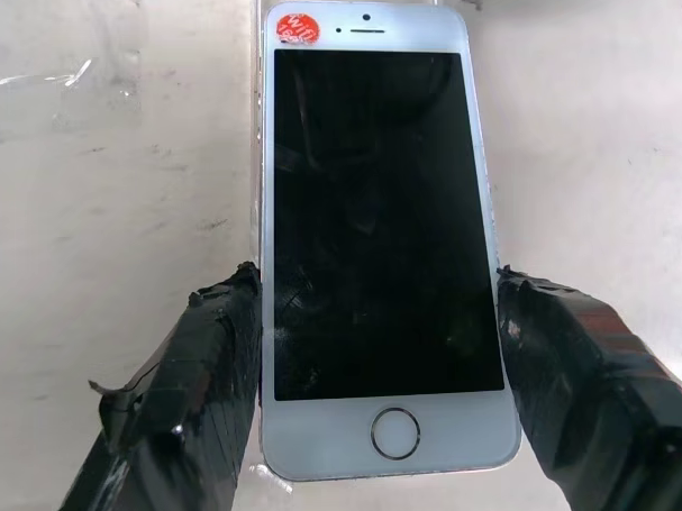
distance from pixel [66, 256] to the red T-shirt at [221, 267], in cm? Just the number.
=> Red T-shirt not visible
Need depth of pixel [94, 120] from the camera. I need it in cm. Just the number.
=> 13.0
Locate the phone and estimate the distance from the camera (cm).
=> [380, 227], 10.2 centimeters
